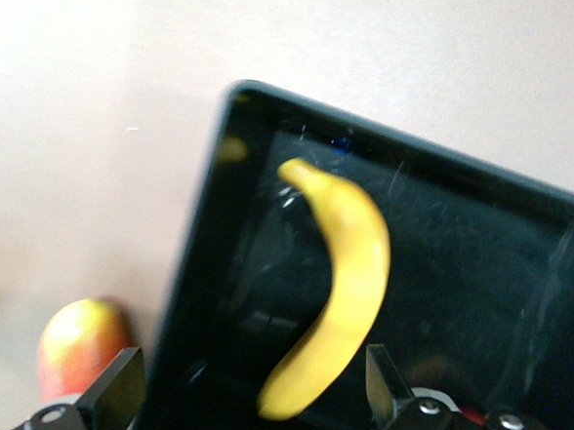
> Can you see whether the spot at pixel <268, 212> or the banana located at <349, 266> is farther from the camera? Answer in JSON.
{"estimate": "spot at pixel <268, 212>"}
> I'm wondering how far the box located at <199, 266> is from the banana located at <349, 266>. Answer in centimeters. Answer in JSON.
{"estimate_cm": 9.5}
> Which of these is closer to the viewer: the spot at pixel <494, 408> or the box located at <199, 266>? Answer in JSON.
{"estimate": "box located at <199, 266>"}
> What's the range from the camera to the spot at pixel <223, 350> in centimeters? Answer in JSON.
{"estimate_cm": 31.3}
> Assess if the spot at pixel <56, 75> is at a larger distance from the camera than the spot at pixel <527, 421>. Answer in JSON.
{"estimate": true}
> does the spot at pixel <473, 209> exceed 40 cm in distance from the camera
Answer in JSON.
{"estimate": false}
